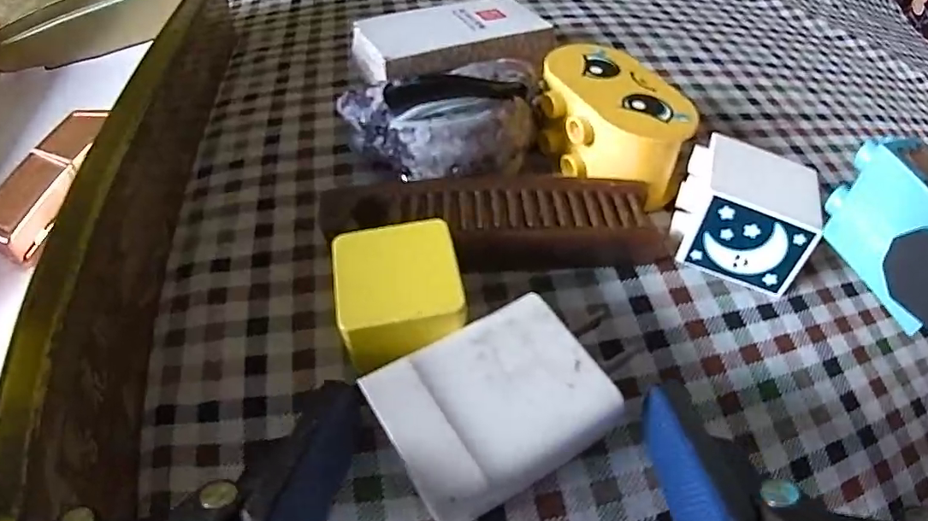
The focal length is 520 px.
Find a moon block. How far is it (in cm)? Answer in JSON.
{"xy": [752, 219], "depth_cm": 13.5}
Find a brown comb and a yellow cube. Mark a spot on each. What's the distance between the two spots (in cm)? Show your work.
Brown comb: pixel (516, 219), depth ≈ 14.3 cm
Yellow cube: pixel (397, 289), depth ≈ 11.7 cm
Difference in the image plane ≈ 3.3 cm
Depth difference = 14.3 - 11.7 = 2.6 cm
Distance = √(difference in the image plane² + depth difference²) = √(3.3² + 2.6²) = 4.2 cm
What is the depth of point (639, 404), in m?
0.127
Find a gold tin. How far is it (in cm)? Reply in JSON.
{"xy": [87, 219], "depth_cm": 10.0}
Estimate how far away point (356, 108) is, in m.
0.158
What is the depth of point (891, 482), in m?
0.108
